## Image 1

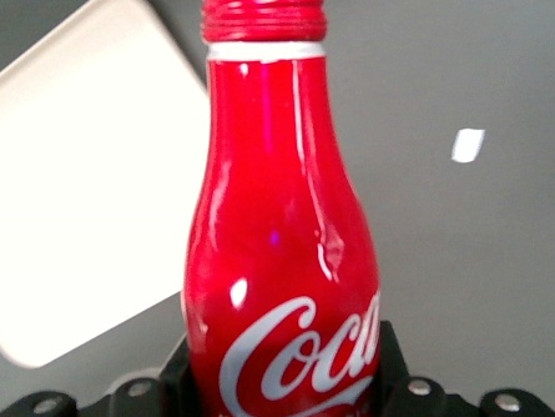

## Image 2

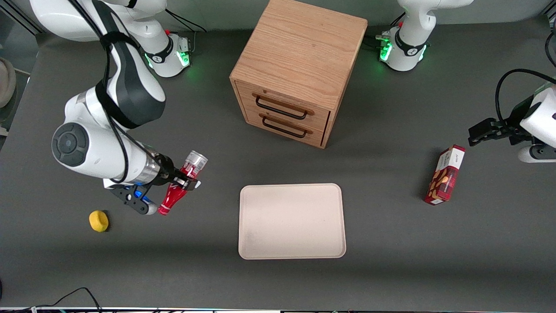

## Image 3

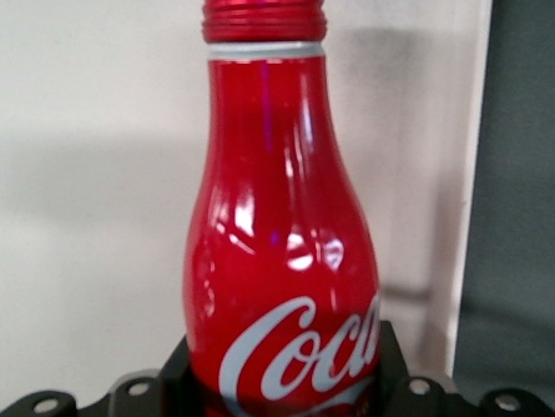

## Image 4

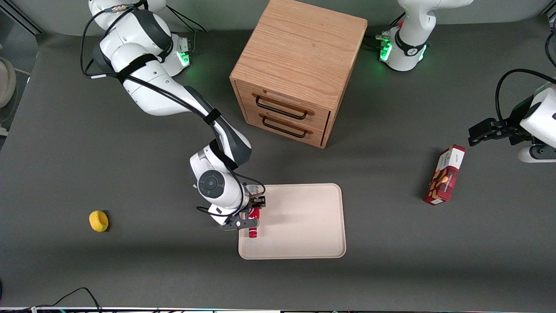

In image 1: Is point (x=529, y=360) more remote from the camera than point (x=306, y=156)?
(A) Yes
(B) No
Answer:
(A) Yes
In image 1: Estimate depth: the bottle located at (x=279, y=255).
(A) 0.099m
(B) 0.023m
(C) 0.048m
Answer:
(A) 0.099m
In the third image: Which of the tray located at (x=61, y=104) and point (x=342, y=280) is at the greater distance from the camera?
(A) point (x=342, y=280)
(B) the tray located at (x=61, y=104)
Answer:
(B) the tray located at (x=61, y=104)
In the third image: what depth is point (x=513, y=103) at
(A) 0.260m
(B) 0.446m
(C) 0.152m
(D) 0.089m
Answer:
(C) 0.152m
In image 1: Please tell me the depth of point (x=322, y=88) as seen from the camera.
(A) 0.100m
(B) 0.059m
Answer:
(A) 0.100m
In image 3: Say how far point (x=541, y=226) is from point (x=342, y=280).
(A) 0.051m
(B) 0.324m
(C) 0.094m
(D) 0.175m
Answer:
(C) 0.094m
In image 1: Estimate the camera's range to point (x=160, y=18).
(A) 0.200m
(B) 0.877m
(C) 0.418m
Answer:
(C) 0.418m
